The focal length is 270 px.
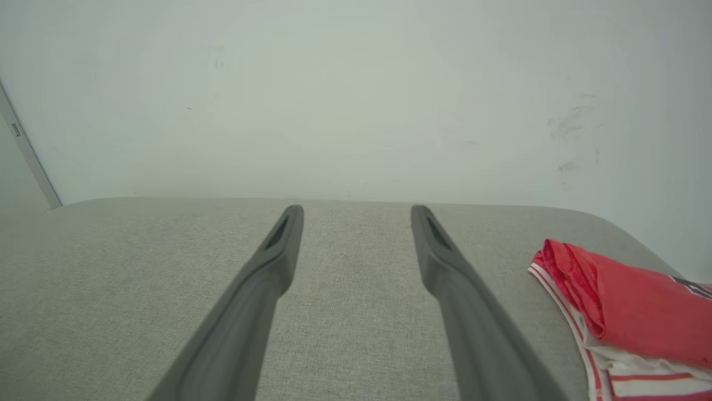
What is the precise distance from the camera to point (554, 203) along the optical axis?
0.599 meters

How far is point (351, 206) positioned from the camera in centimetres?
47.8

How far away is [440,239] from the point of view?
0.089 meters

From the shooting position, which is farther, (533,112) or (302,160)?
(302,160)

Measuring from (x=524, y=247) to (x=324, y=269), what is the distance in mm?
258

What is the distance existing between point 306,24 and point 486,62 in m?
0.362

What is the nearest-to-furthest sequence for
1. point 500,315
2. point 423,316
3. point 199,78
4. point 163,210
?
point 500,315
point 423,316
point 163,210
point 199,78

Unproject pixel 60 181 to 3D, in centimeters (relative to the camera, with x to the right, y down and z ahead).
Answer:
(-95.9, -5.2, 84.3)

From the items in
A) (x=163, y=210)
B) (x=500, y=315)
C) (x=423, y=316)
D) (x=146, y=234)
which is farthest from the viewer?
(x=163, y=210)

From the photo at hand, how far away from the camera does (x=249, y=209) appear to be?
0.485 metres

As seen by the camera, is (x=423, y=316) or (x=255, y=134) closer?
(x=423, y=316)

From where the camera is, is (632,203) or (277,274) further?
(632,203)

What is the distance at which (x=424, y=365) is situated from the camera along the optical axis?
0.214 m

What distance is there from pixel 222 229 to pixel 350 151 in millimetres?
328

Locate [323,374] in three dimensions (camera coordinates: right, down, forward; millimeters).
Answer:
(-24, 140, 211)

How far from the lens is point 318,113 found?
60.7 cm

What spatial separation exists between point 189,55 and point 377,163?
49.2 cm

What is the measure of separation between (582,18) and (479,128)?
24.6cm

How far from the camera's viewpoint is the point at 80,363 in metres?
0.224

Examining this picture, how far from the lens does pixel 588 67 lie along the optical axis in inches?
19.06

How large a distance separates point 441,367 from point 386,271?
4.48 inches

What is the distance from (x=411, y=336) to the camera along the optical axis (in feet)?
0.775

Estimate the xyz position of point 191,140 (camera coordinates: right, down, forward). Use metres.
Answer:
(-0.419, -0.146, 0.691)
